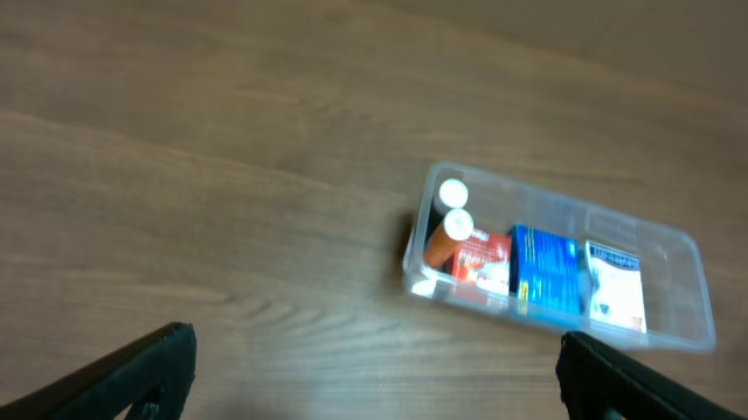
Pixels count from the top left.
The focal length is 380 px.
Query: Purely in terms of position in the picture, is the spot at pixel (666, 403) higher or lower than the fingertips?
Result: lower
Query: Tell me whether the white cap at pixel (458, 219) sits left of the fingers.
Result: no
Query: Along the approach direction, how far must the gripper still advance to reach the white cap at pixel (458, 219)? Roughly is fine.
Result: roughly 25 cm
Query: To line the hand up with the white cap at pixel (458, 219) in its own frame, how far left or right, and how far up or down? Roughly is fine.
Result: right by 8 cm; down by 9 cm
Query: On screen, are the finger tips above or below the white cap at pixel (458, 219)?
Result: below
